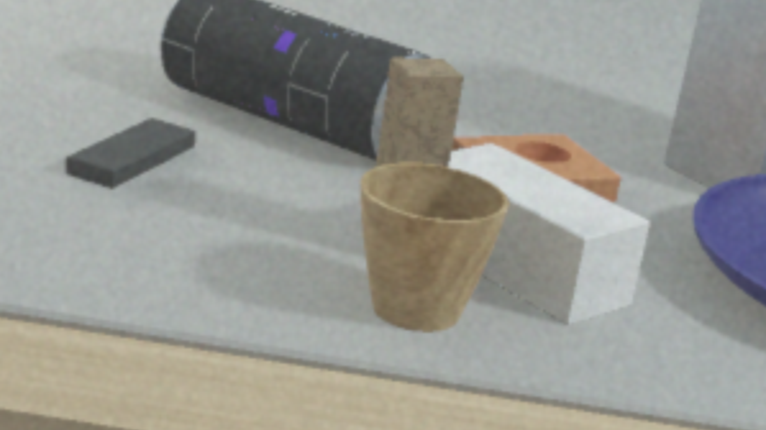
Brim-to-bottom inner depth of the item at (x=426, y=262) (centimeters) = 5
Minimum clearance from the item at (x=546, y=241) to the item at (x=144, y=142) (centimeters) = 12
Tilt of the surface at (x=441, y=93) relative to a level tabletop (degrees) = 90
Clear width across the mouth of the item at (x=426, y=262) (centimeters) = 5
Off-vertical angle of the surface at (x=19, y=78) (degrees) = 90
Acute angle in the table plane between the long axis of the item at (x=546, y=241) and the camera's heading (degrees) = 44
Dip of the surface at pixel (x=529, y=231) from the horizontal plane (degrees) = 90
